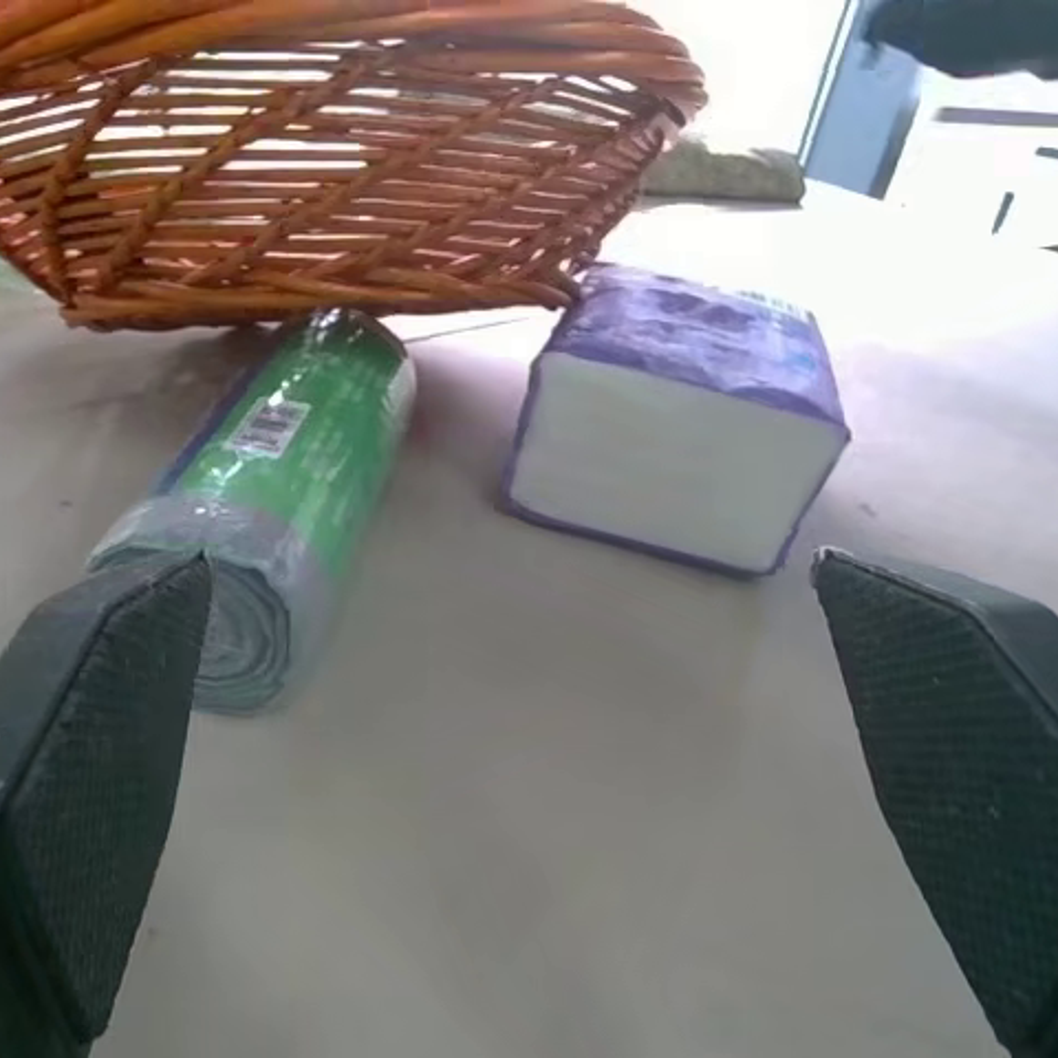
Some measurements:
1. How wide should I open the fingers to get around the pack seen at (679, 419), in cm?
~8.5 cm
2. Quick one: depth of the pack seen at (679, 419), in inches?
~9.5 in
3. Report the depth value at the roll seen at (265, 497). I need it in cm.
~18.3 cm
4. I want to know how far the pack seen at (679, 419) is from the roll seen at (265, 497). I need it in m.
~0.122 m
